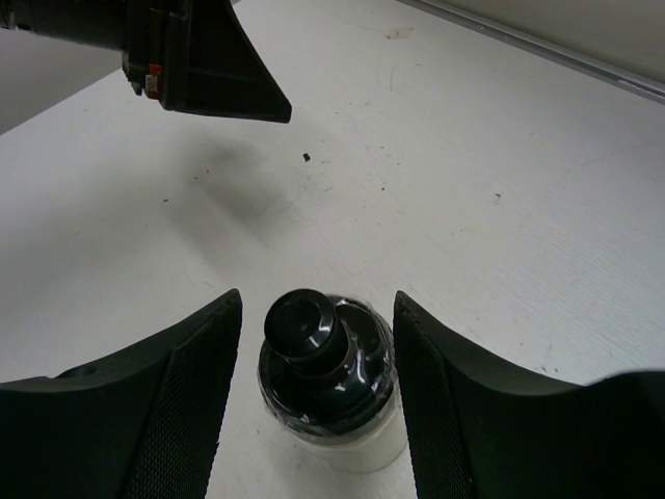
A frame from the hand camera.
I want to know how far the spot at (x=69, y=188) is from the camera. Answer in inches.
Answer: 17.0 inches
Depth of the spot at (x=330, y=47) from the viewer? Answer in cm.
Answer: 48.3 centimetres
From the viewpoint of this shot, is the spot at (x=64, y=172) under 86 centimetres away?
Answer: yep
